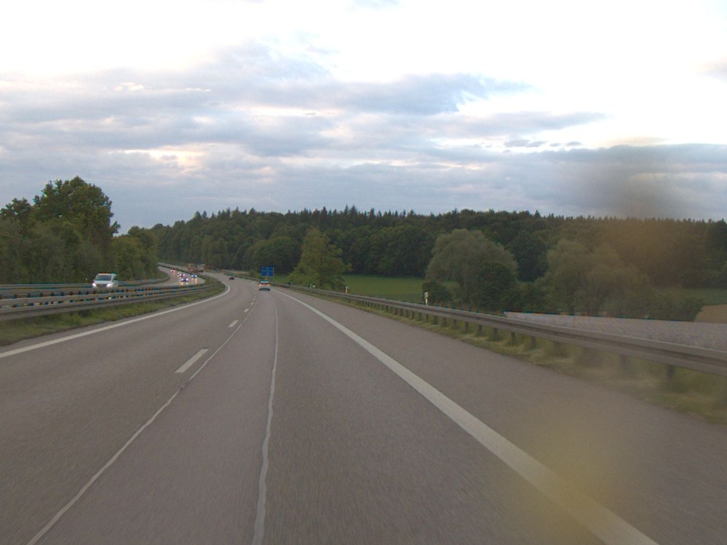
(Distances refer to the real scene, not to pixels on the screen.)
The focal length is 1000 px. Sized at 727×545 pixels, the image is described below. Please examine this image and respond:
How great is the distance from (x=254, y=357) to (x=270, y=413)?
8.07 m

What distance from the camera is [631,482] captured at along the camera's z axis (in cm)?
783

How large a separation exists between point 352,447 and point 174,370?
8.19 meters

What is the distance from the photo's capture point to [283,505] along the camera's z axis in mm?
6801

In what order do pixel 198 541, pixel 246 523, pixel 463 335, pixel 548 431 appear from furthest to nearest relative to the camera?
pixel 463 335
pixel 548 431
pixel 246 523
pixel 198 541

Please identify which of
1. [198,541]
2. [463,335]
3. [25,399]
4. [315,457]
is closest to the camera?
[198,541]

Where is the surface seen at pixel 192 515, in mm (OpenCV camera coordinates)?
(-1101, 1496, 6361)

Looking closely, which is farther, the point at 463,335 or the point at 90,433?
the point at 463,335

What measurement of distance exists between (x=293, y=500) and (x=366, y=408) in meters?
5.26

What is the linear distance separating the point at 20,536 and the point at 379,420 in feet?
18.7

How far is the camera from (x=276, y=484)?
7.47 metres

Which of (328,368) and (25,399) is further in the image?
(328,368)

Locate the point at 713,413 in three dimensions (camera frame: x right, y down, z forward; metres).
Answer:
(4.13, 1.60, 11.96)

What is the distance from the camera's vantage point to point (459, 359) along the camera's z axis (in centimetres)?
2029

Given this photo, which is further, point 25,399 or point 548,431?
point 25,399

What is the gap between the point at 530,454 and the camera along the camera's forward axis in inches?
356

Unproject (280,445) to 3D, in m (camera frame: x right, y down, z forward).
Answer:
(-0.77, 1.54, 9.27)

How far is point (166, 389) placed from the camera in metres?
13.7

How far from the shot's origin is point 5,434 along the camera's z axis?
9483 mm

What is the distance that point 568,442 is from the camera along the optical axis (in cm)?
975

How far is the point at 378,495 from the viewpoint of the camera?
278 inches

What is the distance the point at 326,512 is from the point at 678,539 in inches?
86.1

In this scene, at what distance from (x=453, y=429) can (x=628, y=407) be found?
10.6 ft
